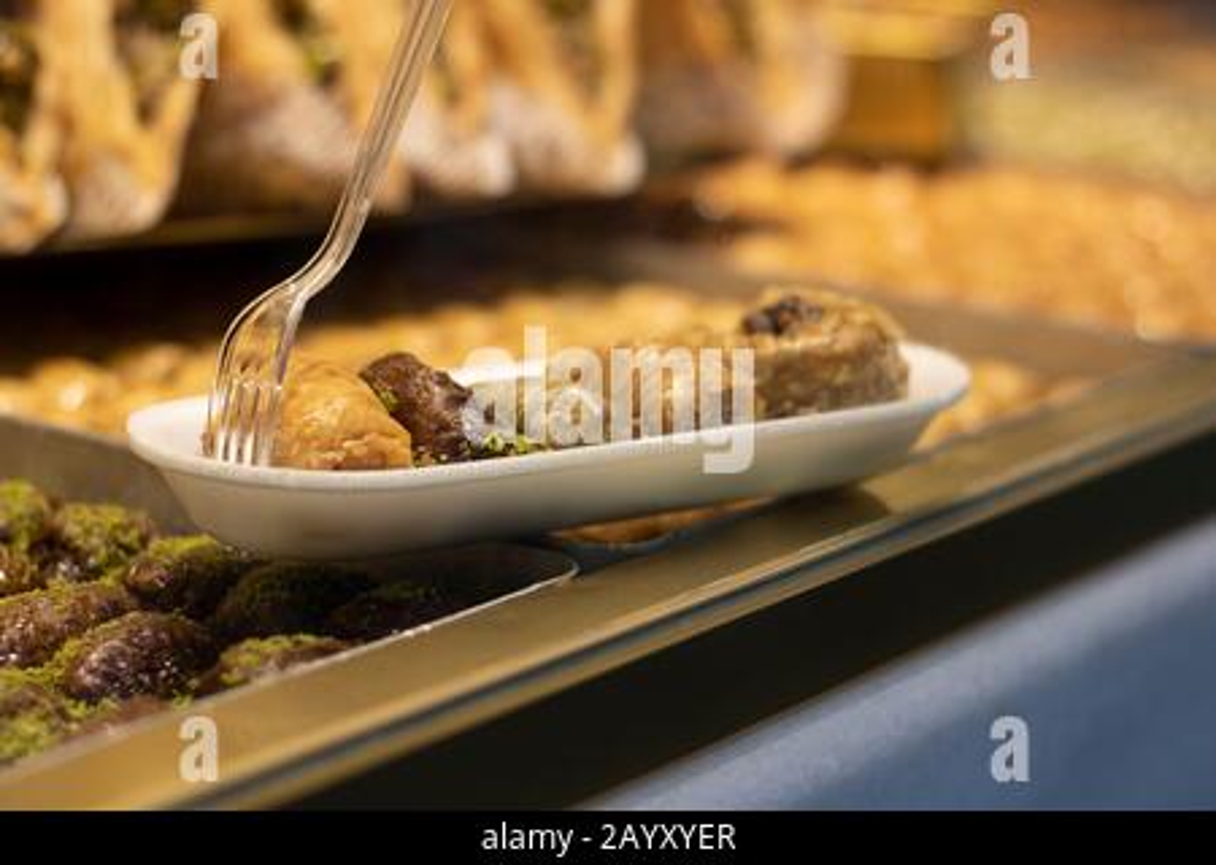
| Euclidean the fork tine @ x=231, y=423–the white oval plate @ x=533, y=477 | 2.9 inches. |
